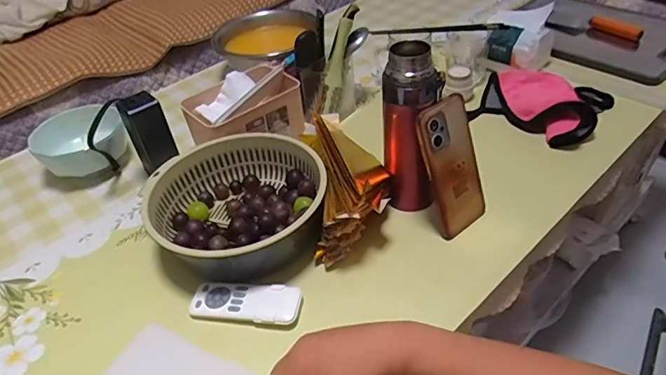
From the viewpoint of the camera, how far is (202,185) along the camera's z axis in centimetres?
67.2

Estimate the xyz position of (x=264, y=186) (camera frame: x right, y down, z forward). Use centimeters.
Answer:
(-9.7, -0.1, 66.9)

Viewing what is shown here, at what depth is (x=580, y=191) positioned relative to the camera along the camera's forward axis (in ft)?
2.435

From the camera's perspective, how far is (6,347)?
0.533 metres

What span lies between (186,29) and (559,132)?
1.186 m

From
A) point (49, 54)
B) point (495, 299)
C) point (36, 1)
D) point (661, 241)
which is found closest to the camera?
point (495, 299)

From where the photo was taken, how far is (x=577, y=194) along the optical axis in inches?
29.40

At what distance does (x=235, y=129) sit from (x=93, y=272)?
10.54 inches

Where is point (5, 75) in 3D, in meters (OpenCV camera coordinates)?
(-0.870, -0.298, 1.251)

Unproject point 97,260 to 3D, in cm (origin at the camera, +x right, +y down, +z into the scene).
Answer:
(-31.4, 9.8, 62.7)

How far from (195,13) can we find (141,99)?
0.991 m

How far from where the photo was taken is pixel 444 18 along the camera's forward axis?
1134mm

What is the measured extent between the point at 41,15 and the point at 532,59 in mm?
1480

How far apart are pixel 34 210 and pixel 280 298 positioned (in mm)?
449

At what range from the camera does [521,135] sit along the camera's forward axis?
2.401 feet

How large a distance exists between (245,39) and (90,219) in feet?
1.674

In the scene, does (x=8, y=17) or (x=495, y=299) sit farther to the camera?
(x=8, y=17)

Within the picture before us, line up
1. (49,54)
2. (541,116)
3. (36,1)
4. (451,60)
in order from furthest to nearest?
(36,1)
(49,54)
(451,60)
(541,116)

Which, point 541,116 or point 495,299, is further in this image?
point 541,116

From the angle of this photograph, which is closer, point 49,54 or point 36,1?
point 49,54

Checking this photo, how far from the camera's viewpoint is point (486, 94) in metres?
0.826

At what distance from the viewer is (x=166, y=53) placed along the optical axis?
1389 millimetres

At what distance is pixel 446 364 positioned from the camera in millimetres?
372
